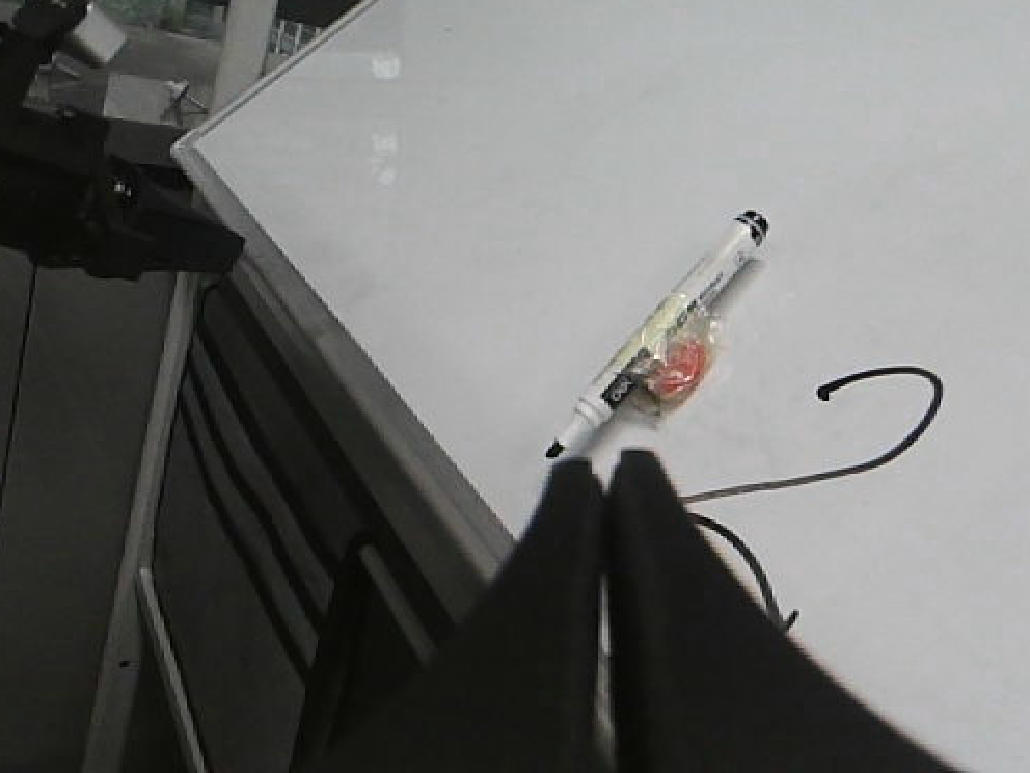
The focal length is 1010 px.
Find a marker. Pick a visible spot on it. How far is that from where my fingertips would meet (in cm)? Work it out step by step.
Where the fingertips would meet: pixel (618, 528), depth ≈ 11.7 cm
Marker: pixel (615, 383), depth ≈ 42.8 cm
Forward = object depth - fingertip depth = 42.8 - 11.7 = 31.1 cm
Right of the fingertips ≈ 0.1 cm
Down from the fingertips ≈ 2.3 cm
Total distance = sqrt(forward^2 + right^2 + down^2) = sqrt(31.1^2 + 0.1^2 + 2.3^2) = 31.2 cm
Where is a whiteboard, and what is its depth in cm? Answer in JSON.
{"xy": [939, 23], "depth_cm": 51.7}
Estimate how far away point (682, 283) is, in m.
0.456
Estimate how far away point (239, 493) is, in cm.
76.6
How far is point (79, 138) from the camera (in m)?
0.456
